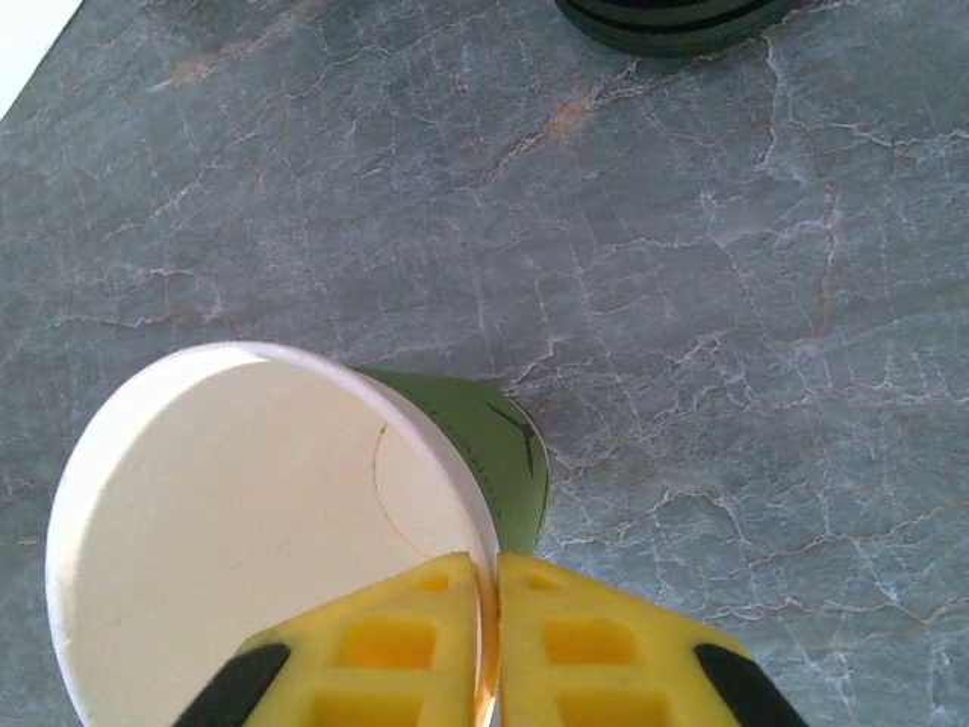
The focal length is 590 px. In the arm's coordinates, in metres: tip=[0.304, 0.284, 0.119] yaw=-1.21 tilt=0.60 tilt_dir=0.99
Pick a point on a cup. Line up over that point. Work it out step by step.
Cup: pixel (259, 515)
Going straight down, the gripper lands at: (610, 476)
Error right in the picture ~ -0.070 m
Error up in the picture ~ -0.001 m
Picture right, in the arm's axes = (cos(yaw), sin(yaw)) = (cos(-1.21), sin(-1.21)) = (0.353, -0.936)
Picture up, in the arm's axes = (-sin(yaw), cos(yaw)) = (0.936, 0.353)
Move = error right * picture right + error up * picture up = -0.070 * (0.353, -0.936) + (-0.001) * (0.936, 0.353) = (-0.026, 0.065) m
New position = tip + move = (0.304, 0.284) + (-0.026, 0.065) = (0.278, 0.349) m
Distance to move = sqrt((-0.026)**2 + 0.065**2) = 0.070 m
Lined up to begin with (within 0.02 m)? 0.070 >= 0.02, so no
